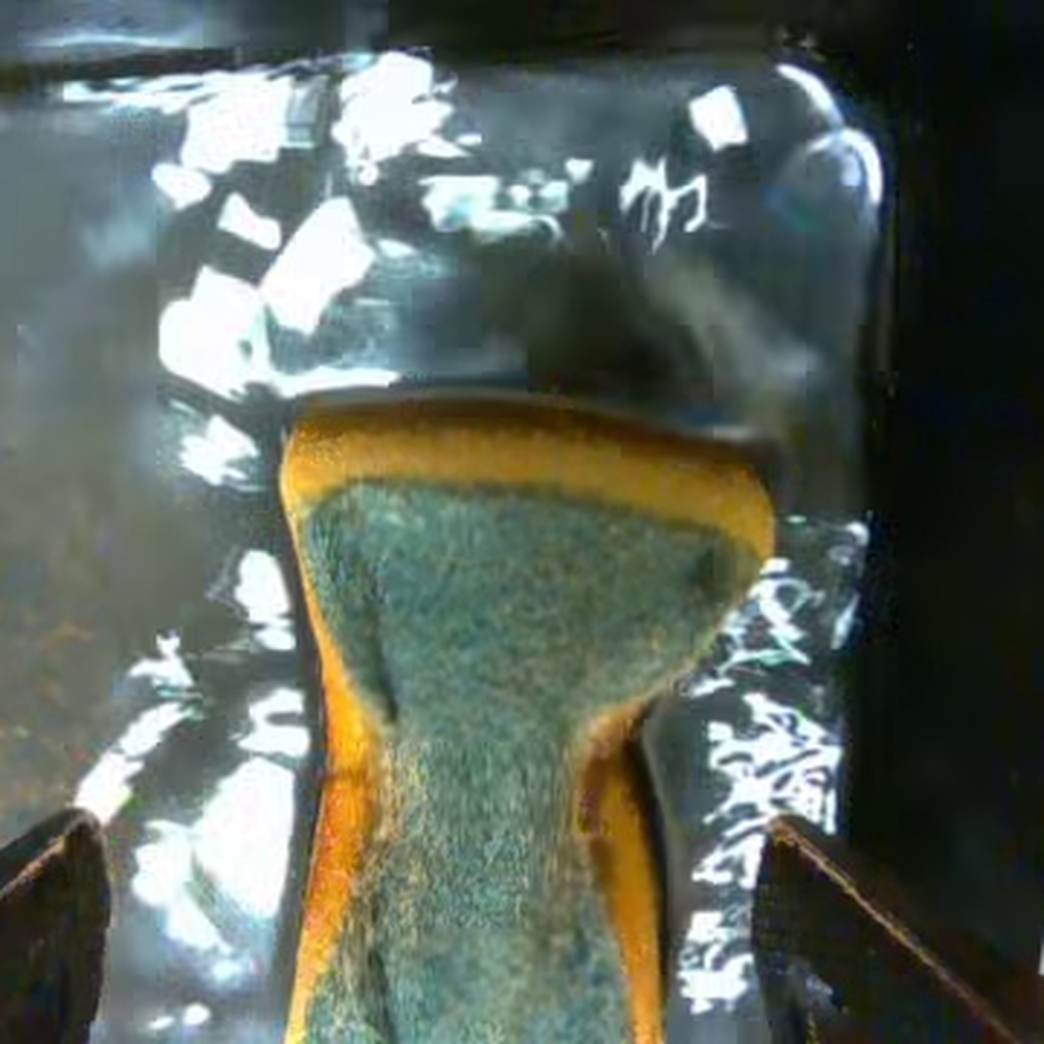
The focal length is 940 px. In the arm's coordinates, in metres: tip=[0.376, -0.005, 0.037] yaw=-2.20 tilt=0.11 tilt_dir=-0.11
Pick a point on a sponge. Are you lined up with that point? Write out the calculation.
Sponge: pixel (506, 697)
Spot straight below the gripper: (431, 793)
Offset right in the image ≈ 0.008 m
Offset up in the image ≈ 0.013 m
Image right, in the arm's axes = (cos(yaw), sin(yaw)) = (cos(-2.20), sin(-2.20)) = (-0.589, -0.808)
Image up, in the arm's axes = (-sin(yaw), cos(yaw)) = (0.808, -0.589)
Move = offset right × image right + offset up × image up = 0.008 × (-0.589, -0.808) + 0.013 × (0.808, -0.589) = (0.006, -0.014) m
Goal = tip + move = (0.376, -0.005) + (0.006, -0.014) = (0.382, -0.019) m
Length of the move = √(0.006² + (-0.014)²) = 0.015 m
Lined up (within 0.02 m)? 0.015 < 0.02, so yes
